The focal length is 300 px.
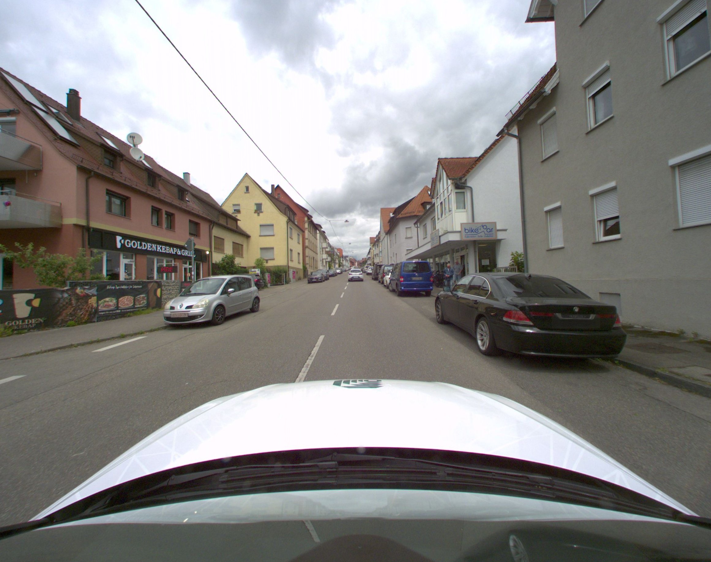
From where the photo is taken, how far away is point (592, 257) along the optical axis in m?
8.05

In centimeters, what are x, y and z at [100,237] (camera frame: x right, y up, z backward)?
(-1335, 222, -1531)

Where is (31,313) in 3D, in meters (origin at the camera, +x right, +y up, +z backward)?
(-9.57, -0.94, -8.74)

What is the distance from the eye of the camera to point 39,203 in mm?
13836

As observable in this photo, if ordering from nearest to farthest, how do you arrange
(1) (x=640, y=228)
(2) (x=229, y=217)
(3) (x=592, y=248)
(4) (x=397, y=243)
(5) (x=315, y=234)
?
1. (1) (x=640, y=228)
2. (3) (x=592, y=248)
3. (2) (x=229, y=217)
4. (4) (x=397, y=243)
5. (5) (x=315, y=234)

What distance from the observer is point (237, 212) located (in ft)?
121

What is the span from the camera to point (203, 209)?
2908 cm

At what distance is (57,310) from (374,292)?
47.4 feet

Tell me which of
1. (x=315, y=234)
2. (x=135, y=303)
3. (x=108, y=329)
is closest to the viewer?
(x=108, y=329)

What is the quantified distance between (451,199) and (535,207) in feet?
23.7

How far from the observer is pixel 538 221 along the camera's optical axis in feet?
33.6

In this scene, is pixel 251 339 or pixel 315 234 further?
pixel 315 234

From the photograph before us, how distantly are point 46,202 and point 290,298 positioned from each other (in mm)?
12388

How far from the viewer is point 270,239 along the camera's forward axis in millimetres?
36407

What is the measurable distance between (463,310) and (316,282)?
98.0 ft

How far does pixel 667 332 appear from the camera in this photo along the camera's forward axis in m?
5.88

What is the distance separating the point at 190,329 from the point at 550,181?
12.2 m

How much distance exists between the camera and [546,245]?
32.7 feet

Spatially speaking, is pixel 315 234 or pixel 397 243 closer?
pixel 397 243

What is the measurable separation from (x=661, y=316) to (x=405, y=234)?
114ft

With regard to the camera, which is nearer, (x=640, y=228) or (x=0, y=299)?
(x=640, y=228)

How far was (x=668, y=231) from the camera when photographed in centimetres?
608

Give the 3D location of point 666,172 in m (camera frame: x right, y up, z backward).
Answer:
(6.34, 2.20, -6.01)
